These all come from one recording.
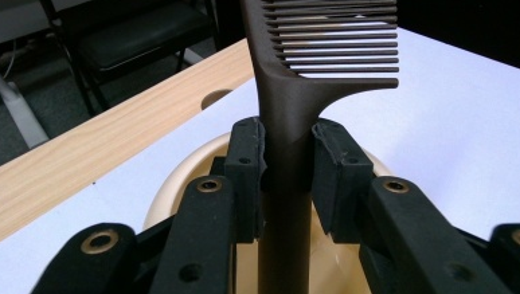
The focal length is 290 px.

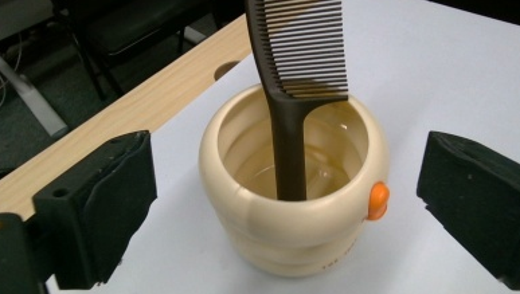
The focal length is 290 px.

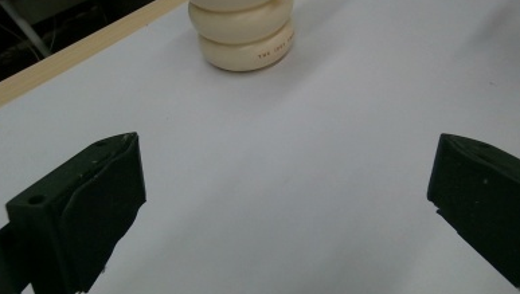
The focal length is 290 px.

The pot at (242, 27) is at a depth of 253 millimeters.
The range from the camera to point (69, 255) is 63 millimeters.
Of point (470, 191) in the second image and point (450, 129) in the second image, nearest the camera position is point (470, 191) in the second image.
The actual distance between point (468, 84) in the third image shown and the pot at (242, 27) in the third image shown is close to 206 millimeters.
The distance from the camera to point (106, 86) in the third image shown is 314 millimeters.
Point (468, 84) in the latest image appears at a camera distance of 252 millimeters.
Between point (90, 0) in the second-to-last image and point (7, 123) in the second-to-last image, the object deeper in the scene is point (7, 123) in the second-to-last image.
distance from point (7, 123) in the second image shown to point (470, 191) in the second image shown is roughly 1651 millimeters
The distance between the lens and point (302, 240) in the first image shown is 106 millimeters.
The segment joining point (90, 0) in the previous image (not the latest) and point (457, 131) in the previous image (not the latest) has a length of 1074 millimeters.
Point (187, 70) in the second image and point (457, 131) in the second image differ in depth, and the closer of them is point (457, 131) in the second image.
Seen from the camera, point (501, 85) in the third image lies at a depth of 247 millimeters.
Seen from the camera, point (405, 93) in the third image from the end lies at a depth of 295 millimeters.
